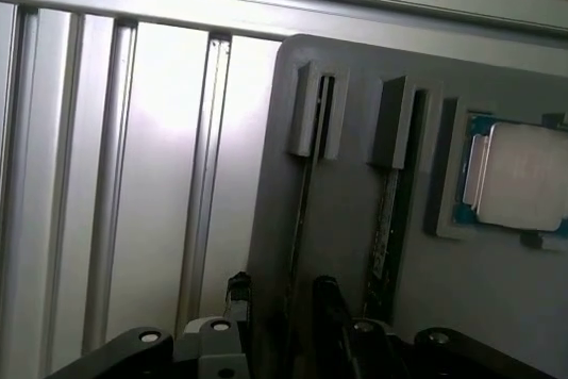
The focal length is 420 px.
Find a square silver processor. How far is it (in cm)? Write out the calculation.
Position in the image: (522, 167)
Opposite edges: (514, 227), (531, 126)
Span in pixels = √((531 − 514)² + (227 − 126)²) = 102 px
True span ≈ 4.1 cm
Distance = focal length × true span ÷ span in pixels = 420 × 4.1 ÷ 102 = 16.9 cm
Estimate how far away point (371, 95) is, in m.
0.17
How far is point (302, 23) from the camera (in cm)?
17.7
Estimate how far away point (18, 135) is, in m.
0.17
